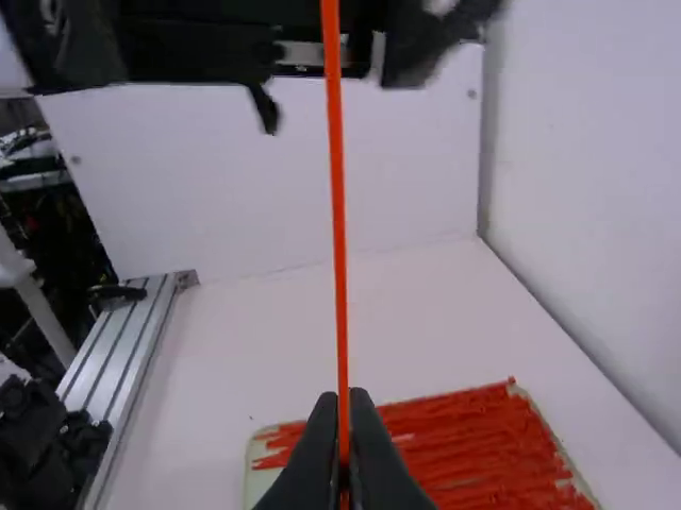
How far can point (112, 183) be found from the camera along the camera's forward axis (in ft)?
2.51

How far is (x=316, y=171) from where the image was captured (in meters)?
0.81

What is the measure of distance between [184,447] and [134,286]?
1.355 ft

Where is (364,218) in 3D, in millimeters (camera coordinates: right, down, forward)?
(47, -86, 868)

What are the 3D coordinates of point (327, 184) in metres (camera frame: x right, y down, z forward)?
(-0.029, -0.148, 0.821)

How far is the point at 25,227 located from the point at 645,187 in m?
1.96

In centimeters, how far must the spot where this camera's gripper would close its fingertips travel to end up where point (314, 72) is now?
14.1

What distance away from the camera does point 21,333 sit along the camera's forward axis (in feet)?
6.43

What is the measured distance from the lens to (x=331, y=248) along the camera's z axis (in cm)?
89.0

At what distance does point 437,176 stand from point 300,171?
0.28 m

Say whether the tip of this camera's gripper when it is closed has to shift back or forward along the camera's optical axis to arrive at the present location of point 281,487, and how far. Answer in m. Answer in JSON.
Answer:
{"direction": "back", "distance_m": 0.038}

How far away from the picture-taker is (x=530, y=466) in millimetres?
468

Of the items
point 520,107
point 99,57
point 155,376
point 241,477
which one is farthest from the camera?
point 520,107

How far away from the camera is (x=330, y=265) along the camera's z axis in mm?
893

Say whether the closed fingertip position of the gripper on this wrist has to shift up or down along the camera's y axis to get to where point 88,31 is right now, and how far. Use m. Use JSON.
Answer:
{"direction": "up", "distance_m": 0.092}

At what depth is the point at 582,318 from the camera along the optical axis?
642 millimetres

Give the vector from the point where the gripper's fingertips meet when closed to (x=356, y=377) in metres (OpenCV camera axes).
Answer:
(0.022, 0.140, 0.523)

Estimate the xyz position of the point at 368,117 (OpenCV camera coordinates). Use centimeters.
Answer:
(4.9, -26.3, 76.9)

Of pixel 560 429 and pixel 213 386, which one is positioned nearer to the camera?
pixel 560 429

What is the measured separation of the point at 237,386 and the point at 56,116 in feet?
1.79

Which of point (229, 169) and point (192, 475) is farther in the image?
point (229, 169)

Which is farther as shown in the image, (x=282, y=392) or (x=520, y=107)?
(x=520, y=107)

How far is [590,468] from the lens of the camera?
1.528 feet

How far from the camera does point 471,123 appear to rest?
0.80 metres

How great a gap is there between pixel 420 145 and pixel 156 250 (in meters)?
0.57

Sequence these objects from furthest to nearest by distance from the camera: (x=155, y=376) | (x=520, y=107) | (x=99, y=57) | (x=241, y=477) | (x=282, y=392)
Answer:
(x=520, y=107)
(x=155, y=376)
(x=282, y=392)
(x=241, y=477)
(x=99, y=57)

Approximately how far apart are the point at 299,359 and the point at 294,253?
0.28m
